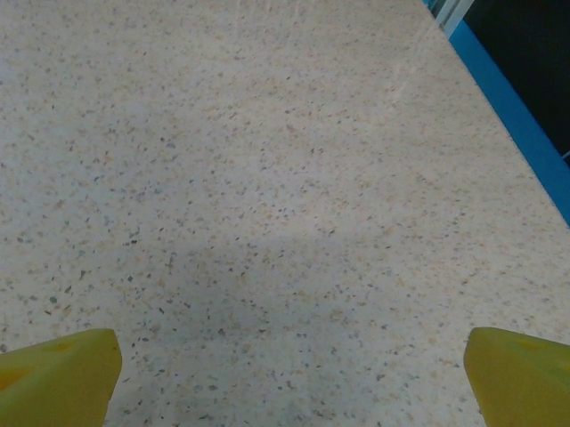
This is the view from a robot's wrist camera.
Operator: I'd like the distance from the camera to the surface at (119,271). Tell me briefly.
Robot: Its depth is about 17 cm.
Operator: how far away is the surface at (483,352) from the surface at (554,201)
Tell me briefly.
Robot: Somewhere around 29 cm.
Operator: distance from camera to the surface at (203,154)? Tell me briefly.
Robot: Somewhere near 22 cm.
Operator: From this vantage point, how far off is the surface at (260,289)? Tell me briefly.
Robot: Its depth is about 18 cm.
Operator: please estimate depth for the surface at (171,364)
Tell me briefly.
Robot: It's 16 cm away.
